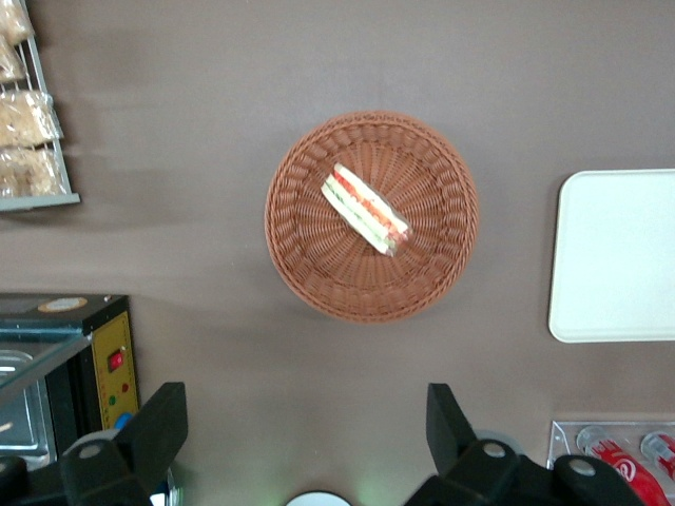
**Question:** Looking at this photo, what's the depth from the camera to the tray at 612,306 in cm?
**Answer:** 63.8

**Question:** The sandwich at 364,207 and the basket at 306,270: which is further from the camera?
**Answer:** basket

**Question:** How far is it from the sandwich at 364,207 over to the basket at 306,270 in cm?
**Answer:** 14.7

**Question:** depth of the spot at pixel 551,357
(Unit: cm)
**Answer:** 66.1

